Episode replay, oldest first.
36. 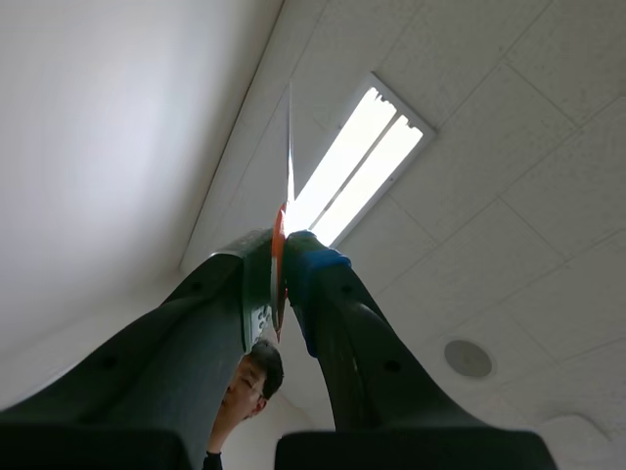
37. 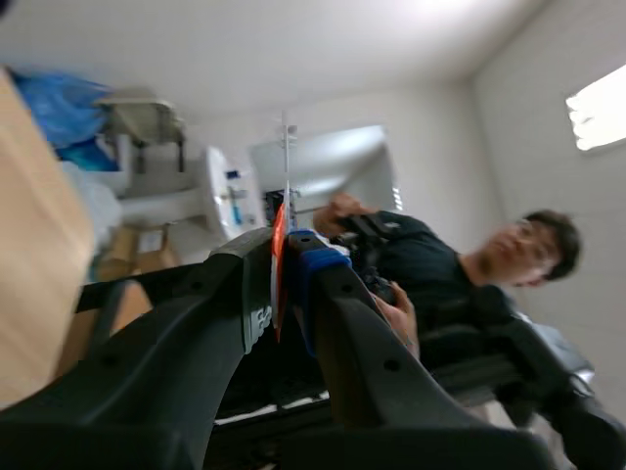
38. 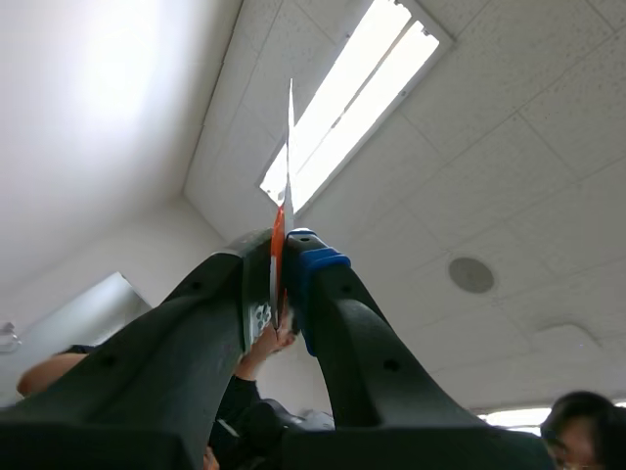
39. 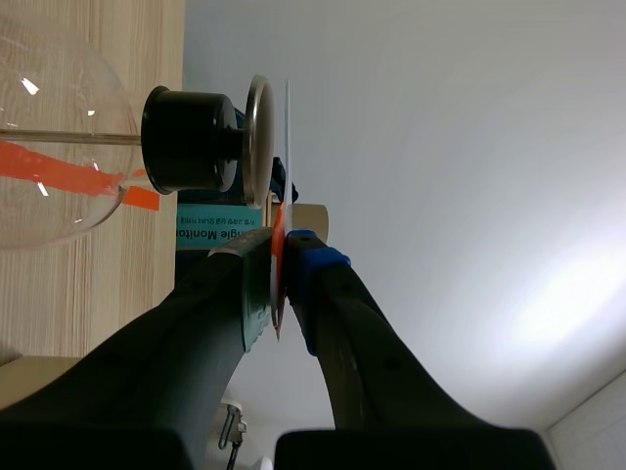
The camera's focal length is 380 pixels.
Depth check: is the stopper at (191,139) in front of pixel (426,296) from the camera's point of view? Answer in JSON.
{"result": true}
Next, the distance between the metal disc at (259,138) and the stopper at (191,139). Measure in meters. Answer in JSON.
{"result_m": 0.02}
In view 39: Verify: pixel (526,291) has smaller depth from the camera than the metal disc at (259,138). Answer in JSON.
{"result": false}
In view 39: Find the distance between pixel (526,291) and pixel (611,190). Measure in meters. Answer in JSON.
{"result_m": 0.47}
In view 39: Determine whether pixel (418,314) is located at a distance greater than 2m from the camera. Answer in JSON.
{"result": false}
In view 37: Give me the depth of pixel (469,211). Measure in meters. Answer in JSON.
{"result_m": 2.45}
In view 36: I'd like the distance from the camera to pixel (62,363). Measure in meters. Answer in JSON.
{"result_m": 2.03}
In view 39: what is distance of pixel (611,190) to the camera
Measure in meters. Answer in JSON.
{"result_m": 1.07}
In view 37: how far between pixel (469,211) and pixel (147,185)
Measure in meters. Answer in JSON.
{"result_m": 2.02}
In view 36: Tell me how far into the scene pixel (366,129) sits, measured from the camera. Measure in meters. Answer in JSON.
{"result_m": 1.38}
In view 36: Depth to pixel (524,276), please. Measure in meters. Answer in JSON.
{"result_m": 1.29}
